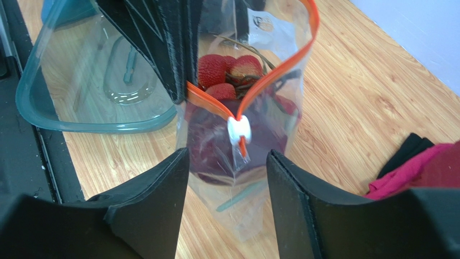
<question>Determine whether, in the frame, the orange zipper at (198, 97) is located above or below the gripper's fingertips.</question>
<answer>Above.</answer>
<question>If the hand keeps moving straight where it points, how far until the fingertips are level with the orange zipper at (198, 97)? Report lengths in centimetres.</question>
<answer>2.0cm.</answer>
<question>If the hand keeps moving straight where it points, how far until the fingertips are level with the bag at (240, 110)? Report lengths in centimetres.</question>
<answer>0.9cm.</answer>
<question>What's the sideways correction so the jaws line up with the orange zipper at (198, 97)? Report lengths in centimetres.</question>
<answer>Left 1.6cm.</answer>
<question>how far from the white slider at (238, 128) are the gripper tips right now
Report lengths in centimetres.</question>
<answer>2.8cm.</answer>
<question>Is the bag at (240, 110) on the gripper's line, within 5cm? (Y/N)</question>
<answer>Y.</answer>
